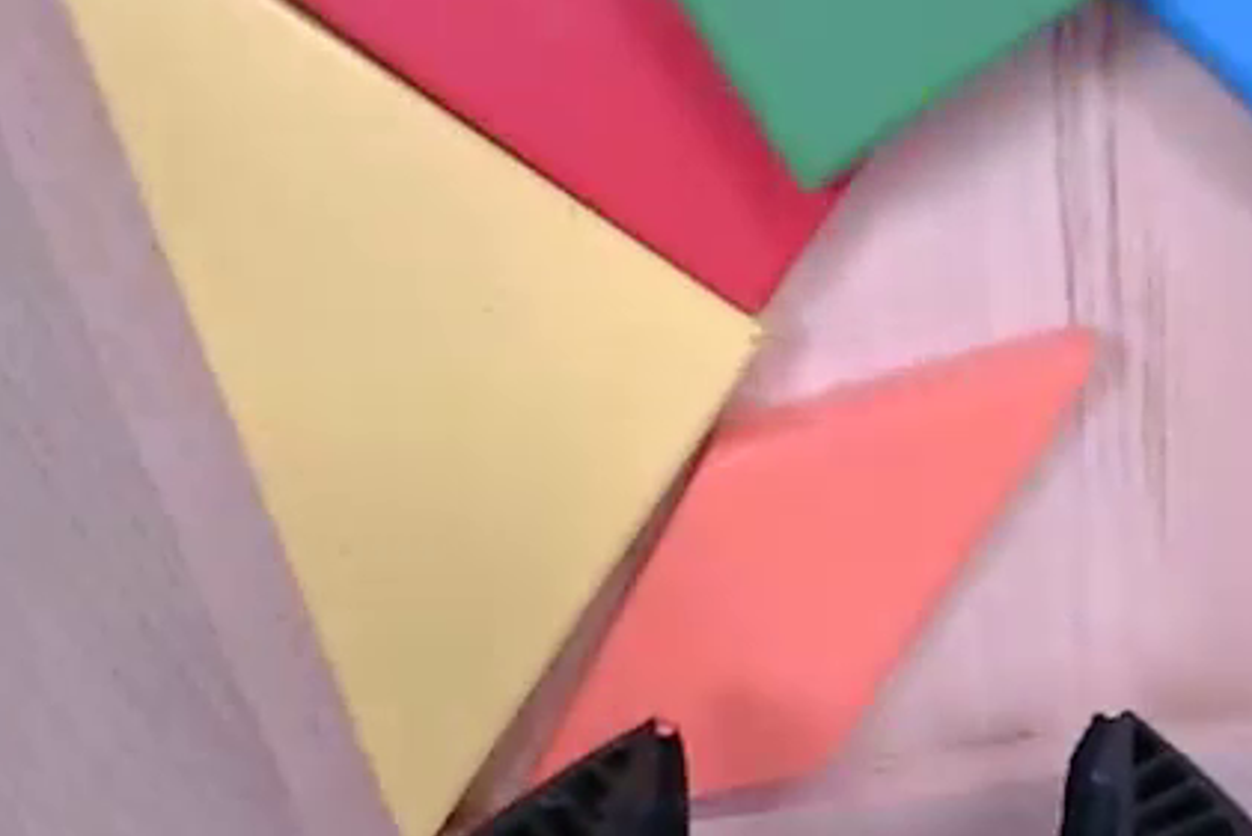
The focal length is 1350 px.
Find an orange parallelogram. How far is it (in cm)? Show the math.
Pixel: (825, 566)
Endpoints: (698, 476), (921, 634)
Size in the image = √((921 - 698)² + (634 - 476)²) = 273 px
True size ≈ 2.7 cm
Distance from the camera = focal length · true size / size in the image = 1350 · 2.7 / 273 = 13.4 cm
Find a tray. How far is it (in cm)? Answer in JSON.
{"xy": [1229, 489], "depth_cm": 12.8}
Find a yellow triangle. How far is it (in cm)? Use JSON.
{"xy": [394, 346], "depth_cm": 11.8}
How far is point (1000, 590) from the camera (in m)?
0.13
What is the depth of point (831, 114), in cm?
10.5
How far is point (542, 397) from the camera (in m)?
0.12
